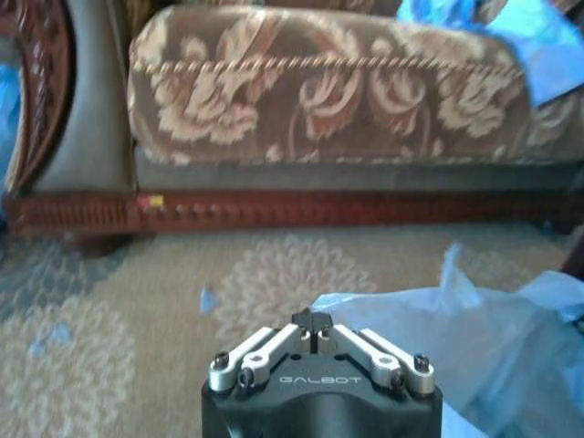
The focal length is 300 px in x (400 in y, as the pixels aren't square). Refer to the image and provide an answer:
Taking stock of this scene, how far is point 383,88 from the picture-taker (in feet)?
2.101

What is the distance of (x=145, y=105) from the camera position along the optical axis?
0.557m

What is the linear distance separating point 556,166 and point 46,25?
4.476 feet

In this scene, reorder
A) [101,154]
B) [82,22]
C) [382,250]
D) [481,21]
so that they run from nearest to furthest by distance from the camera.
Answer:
[82,22] → [101,154] → [382,250] → [481,21]

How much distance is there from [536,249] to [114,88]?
4.348 feet

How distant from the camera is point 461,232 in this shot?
1.045 metres

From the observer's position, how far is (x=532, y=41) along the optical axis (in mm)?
763

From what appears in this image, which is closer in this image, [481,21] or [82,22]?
[82,22]

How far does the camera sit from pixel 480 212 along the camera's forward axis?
95.6 centimetres

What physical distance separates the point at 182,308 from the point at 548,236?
51.00 inches

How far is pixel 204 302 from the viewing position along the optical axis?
0.726 m

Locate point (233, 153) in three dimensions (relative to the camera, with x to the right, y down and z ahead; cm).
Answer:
(-13.1, -10.6, 62.0)

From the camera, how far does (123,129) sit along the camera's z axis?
2.051 ft

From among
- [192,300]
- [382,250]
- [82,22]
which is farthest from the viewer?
[382,250]

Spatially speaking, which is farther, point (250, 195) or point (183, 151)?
point (250, 195)

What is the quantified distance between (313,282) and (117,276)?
0.502 metres

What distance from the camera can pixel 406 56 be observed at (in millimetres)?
642

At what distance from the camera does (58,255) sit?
29.96 inches

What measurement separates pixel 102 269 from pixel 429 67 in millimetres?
866

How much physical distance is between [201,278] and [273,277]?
0.189 m

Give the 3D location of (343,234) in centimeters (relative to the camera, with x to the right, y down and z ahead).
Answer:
(15.3, 3.1, 95.7)

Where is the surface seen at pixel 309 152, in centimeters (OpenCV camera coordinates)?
(3.0, -11.3, 65.2)
